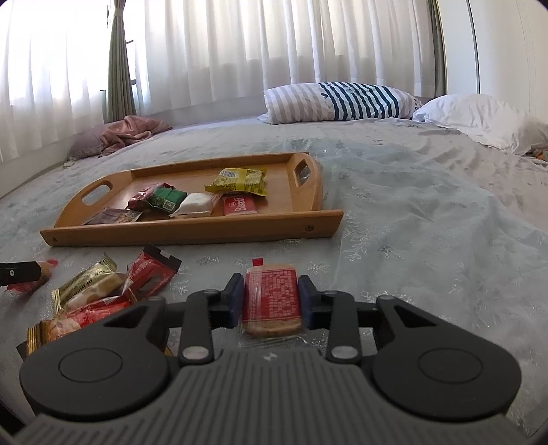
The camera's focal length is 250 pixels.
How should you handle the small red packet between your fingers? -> Grip it gently by its sides so that the wrapper and its contents aren't crushed.
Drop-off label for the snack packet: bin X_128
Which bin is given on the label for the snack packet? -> Bin X_128
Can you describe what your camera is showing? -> My gripper is over a bed with a grey cover, with a small red packet between its fingers, other snack packets to the left, and a wooden tray holding more packets behind.
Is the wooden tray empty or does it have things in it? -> The tray has several small packets in it.
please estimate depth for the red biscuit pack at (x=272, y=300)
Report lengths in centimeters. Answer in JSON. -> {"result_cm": 12.5}
